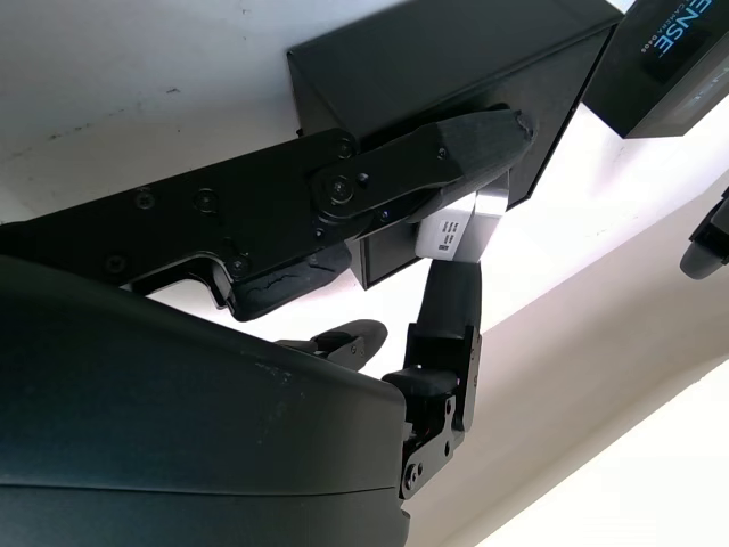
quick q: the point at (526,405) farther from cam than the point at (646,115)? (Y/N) Y
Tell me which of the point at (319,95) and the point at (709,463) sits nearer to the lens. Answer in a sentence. Measured from the camera, the closer of the point at (319,95) and the point at (709,463) is the point at (319,95).
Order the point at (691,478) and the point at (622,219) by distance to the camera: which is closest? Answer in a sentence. Of the two, the point at (691,478) and the point at (622,219), the one nearest the camera is the point at (622,219).
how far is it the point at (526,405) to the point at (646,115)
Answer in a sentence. The actual distance between the point at (526,405) and the point at (646,115) is close to 86 centimeters.
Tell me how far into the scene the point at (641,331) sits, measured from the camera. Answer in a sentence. The range from the camera to the point at (641,331) is 101 centimeters.
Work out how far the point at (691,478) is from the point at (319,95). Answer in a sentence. The distance of the point at (691,478) from the point at (319,95) is about 97 centimeters.
